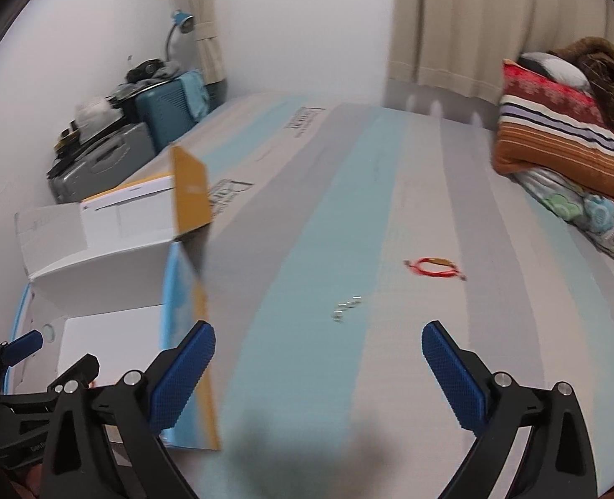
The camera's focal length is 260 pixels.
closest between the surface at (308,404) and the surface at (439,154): the surface at (308,404)
